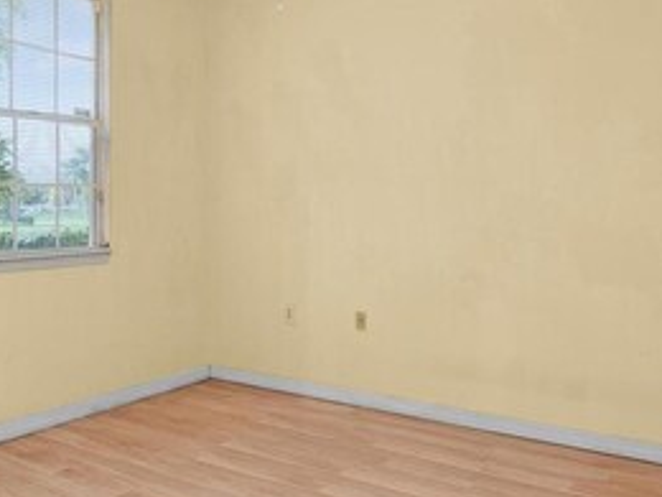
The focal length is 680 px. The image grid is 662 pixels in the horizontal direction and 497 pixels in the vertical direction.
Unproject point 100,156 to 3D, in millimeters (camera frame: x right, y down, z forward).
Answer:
(-1378, -547, 3876)

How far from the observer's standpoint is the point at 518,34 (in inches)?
137

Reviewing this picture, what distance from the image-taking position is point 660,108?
3.17m

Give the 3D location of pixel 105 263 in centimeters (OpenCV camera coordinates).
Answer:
(-134, 9, 390)

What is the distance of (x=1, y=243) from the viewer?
3.37 m

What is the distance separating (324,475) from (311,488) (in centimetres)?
15

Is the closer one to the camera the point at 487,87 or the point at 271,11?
the point at 487,87

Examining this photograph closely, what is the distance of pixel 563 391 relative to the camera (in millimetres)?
3468

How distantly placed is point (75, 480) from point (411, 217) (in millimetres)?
2174

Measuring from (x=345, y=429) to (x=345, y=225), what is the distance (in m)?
1.18

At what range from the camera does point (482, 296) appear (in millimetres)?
3670

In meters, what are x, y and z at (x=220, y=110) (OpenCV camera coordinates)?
(-0.77, -0.94, 4.51)

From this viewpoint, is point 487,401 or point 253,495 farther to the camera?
point 487,401

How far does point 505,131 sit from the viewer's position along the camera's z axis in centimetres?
355

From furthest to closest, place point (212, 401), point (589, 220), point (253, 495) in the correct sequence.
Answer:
point (212, 401)
point (589, 220)
point (253, 495)

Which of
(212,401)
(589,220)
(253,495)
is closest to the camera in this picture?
(253,495)

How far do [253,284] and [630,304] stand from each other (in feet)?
7.29

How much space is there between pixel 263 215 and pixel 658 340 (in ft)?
7.62

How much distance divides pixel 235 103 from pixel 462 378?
2247 millimetres

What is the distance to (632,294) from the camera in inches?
129

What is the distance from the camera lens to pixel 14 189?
3407 millimetres

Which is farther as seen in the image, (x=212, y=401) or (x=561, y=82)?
(x=212, y=401)

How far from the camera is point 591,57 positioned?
3306mm
